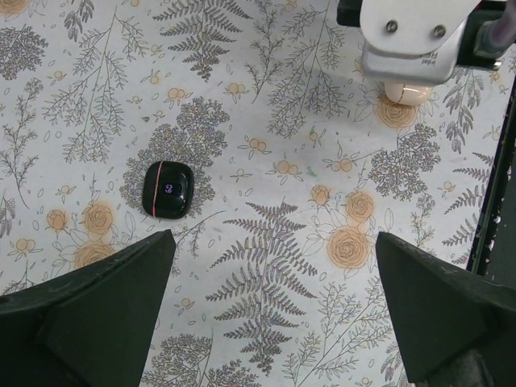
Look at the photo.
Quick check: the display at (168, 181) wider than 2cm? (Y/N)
Y
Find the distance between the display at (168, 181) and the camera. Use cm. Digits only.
31.1
